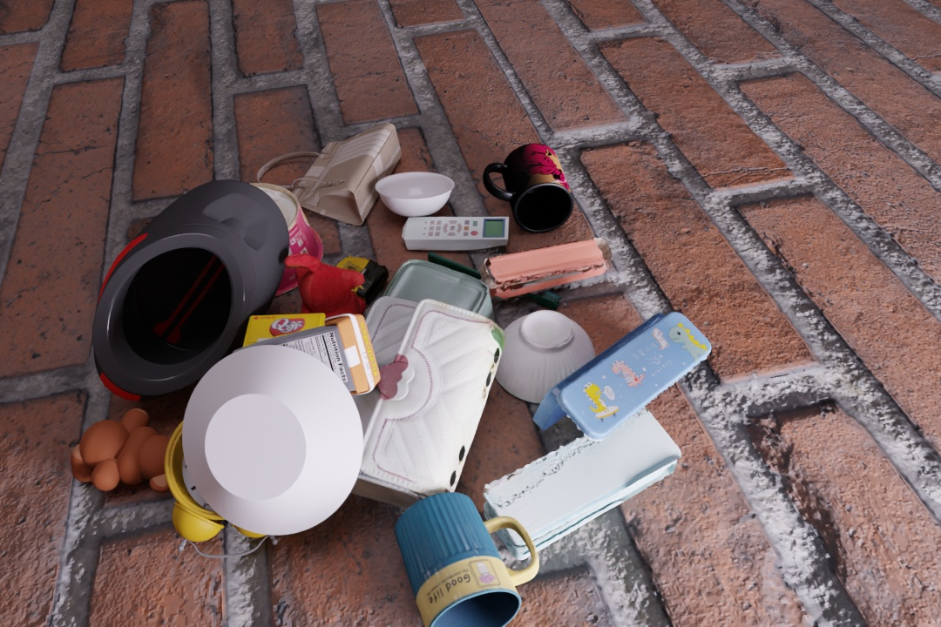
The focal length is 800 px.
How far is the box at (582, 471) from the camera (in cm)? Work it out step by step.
Edge pixels: (486, 517), (663, 427)
Real size: about 19.5 cm
Size in pixels = sqrt((663 - 486)^2 + (517 - 427)^2) = 199 px
Distance = focal length * real size / size in pixels = 800 * 19.5 / 199 = 78.4 cm
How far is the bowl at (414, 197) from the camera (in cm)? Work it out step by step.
Edge pixels: (374, 187), (454, 184)
Real size: about 11.3 cm
Size in pixels = sqrt((454 - 374)^2 + (187 - 184)^2) = 80 px
Distance = focal length * real size / size in pixels = 800 * 11.3 / 80 = 113.0 cm
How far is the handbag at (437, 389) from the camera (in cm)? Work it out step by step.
Edge pixels: (434, 299), (405, 506)
Real size: about 20.9 cm
Size in pixels = sqrt((434 - 405)^2 + (506 - 299)^2) = 209 px
Distance = focal length * real size / size in pixels = 800 * 20.9 / 209 = 80.0 cm
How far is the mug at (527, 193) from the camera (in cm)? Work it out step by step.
Edge pixels: (509, 153), (555, 229)
Real size: about 12.2 cm
Size in pixels = sqrt((555 - 509)^2 + (229 - 153)^2) = 89 px
Distance = focal length * real size / size in pixels = 800 * 12.2 / 89 = 109.7 cm
